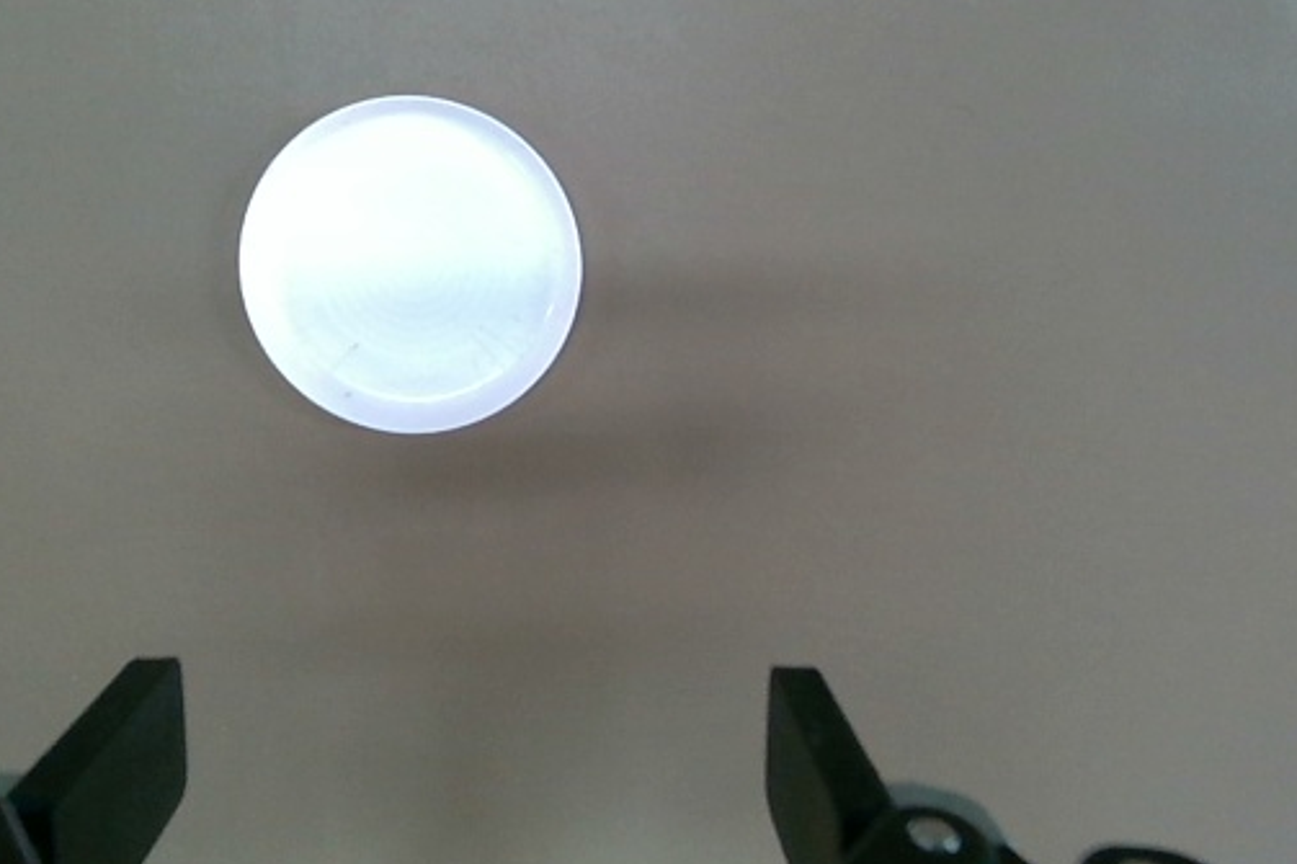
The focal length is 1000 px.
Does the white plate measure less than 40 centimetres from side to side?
Yep
